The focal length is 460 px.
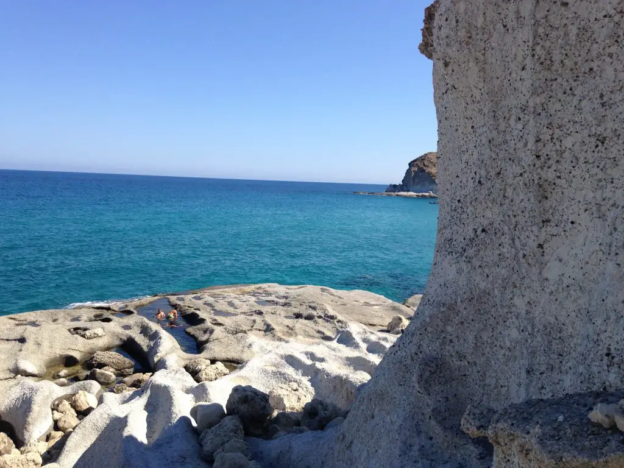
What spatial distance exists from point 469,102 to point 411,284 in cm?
1578

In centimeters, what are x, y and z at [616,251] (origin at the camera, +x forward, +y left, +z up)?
(235, -156, -9)

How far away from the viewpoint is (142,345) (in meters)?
9.29

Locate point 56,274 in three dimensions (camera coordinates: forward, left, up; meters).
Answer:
(17.75, 9.86, -1.57)

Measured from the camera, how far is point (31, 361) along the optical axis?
804 cm

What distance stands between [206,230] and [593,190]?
108ft

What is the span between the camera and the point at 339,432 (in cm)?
382

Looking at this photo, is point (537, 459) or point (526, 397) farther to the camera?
point (526, 397)

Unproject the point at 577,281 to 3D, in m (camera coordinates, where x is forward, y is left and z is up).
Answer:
(2.55, -1.48, -0.26)

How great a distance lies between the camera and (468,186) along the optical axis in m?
3.36

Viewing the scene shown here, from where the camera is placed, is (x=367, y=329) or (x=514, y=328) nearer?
(x=514, y=328)

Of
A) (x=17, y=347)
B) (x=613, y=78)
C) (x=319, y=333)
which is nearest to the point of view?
(x=613, y=78)

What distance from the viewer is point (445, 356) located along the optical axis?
3320 mm

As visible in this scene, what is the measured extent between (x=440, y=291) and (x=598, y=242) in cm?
124

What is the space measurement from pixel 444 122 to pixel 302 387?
431cm

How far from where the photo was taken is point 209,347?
9.07 m

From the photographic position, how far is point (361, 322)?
1137 cm

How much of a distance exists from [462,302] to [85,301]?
1442 cm

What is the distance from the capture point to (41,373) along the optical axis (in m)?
7.95

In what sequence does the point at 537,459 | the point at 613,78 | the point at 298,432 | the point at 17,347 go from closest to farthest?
1. the point at 537,459
2. the point at 613,78
3. the point at 298,432
4. the point at 17,347

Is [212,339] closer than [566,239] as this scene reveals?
No

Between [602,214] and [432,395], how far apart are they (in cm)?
157

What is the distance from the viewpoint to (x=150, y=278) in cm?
1845
